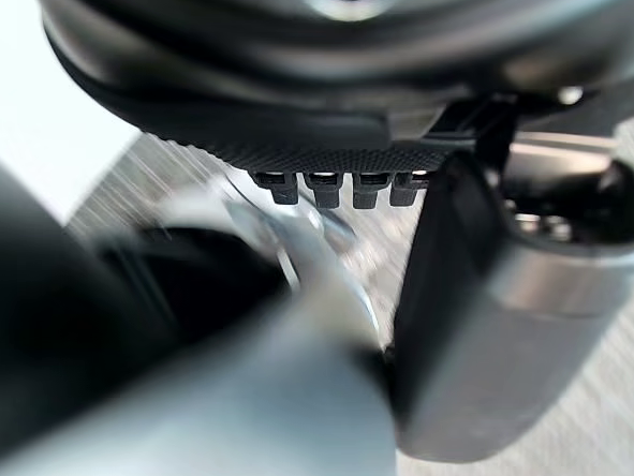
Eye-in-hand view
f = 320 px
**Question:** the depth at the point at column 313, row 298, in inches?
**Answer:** 3.5 in.

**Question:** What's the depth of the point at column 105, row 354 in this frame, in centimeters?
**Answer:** 5.9 cm.

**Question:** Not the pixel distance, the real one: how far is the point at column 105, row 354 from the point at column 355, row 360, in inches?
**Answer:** 2.0 in.

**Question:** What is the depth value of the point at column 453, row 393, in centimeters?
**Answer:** 5.7 cm.

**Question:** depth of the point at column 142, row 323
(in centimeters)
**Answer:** 6.8 cm.

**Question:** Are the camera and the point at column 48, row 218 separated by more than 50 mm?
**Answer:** Yes.

